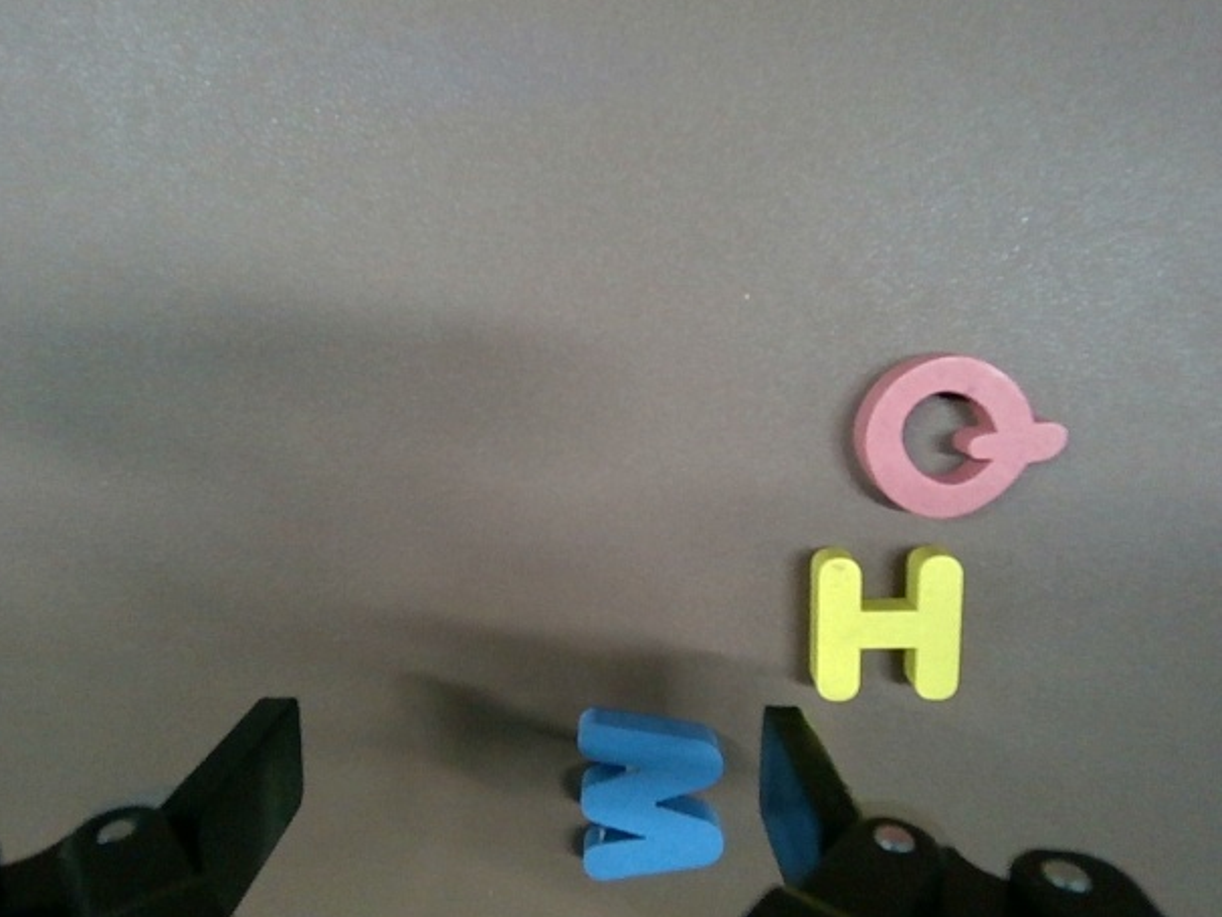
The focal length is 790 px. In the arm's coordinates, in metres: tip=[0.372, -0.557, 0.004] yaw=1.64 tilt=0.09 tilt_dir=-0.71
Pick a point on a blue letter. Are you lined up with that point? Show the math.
Blue letter: pixel (647, 794)
Spot straight below the gripper: (537, 721)
Gap right in the picture ≈ 0.024 m
Gap up in the picture ≈ -0.011 m
Picture right, in the arm's axes = (cos(yaw), sin(yaw)) = (cos(1.64), sin(1.64)) = (-0.069, 0.998)
Picture up, in the arm's axes = (-sin(yaw), cos(yaw)) = (-0.998, -0.069)
Move = gap right * picture right + gap up * picture up = 0.024 * (-0.069, 0.998) + (-0.011) * (-0.998, -0.069) = (0.009, 0.025) m
New position = tip + move = (0.372, -0.557) + (0.009, 0.025) = (0.381, -0.532) m
Distance to move = sqrt(0.009^2 + 0.025^2) = 0.027 m
Lined up (within 0.02 m)? 0.027 >= 0.02, so no
